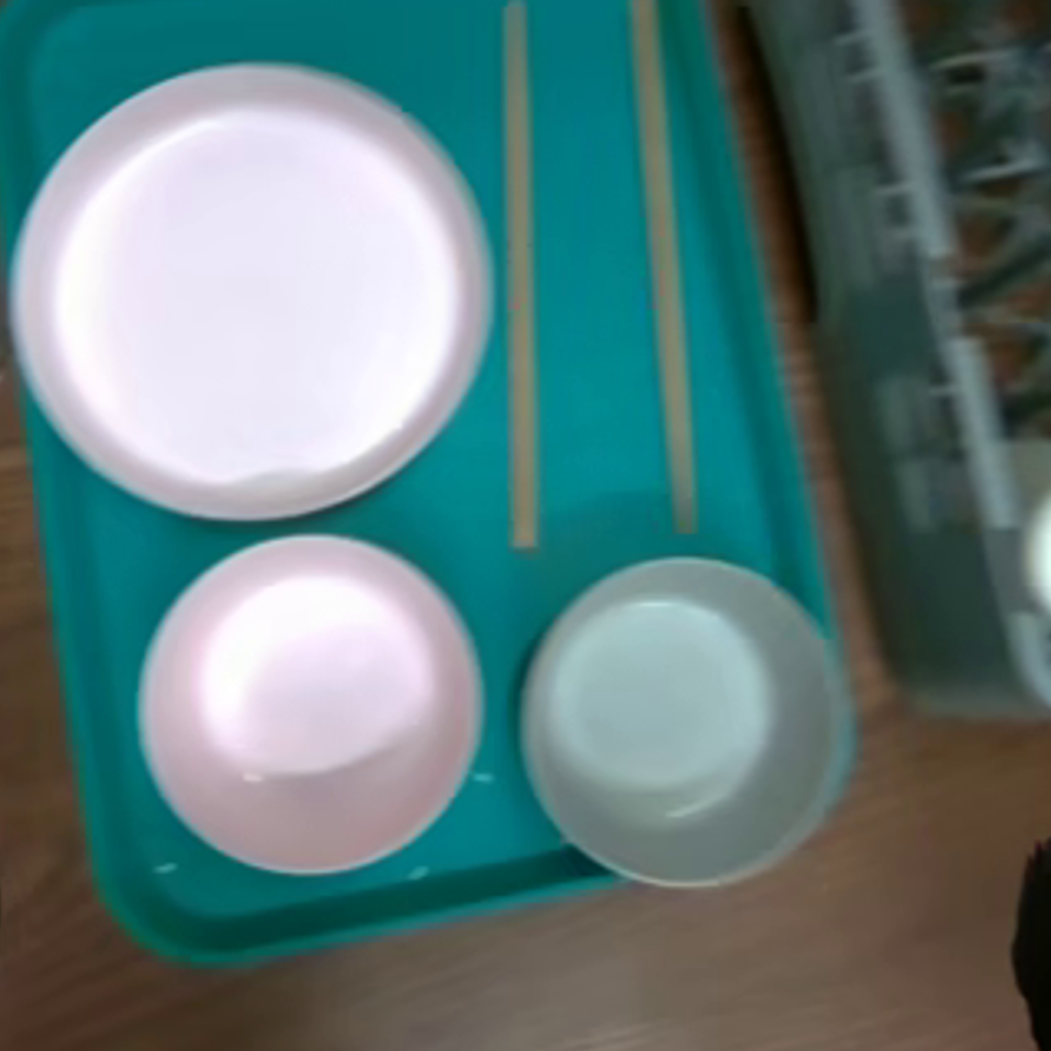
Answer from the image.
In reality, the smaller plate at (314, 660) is 12.5 centimetres wide.
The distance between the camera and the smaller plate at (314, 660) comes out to 42.0 centimetres.
